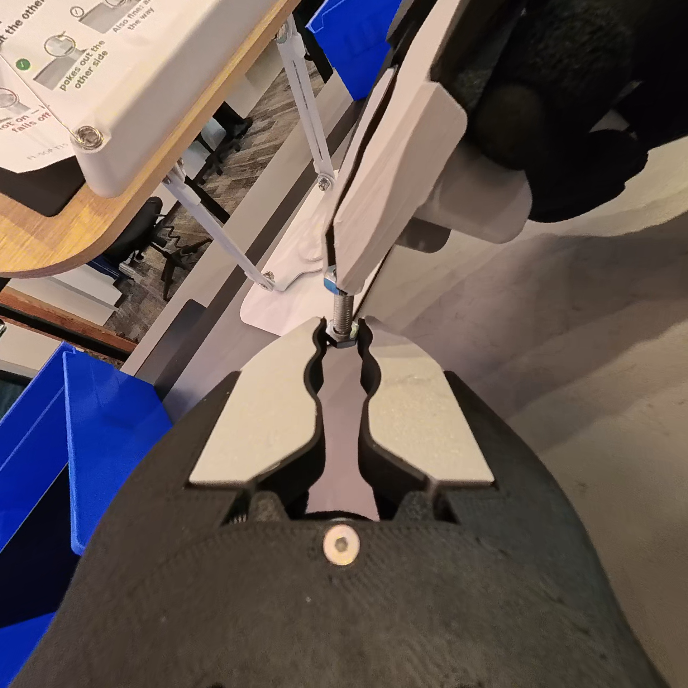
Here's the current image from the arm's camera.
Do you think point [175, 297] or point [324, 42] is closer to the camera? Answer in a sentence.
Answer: Between point [324, 42] and point [175, 297], the nearer to the camera turns out to be point [324, 42].
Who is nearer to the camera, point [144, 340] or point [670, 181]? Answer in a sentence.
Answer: Of the two, point [144, 340] and point [670, 181], the one nearest the camera is point [670, 181].
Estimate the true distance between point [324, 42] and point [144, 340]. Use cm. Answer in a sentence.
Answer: The distance of point [324, 42] from point [144, 340] is about 49.5 cm.
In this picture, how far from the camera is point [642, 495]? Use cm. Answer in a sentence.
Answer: From the look of it, point [642, 495] is 11.6 cm from the camera.
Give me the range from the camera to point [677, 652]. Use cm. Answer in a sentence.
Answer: Point [677, 652] has a depth from the camera of 9.7 cm.
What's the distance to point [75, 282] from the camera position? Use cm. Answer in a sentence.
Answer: Looking through the camera, point [75, 282] is about 298.1 cm away.
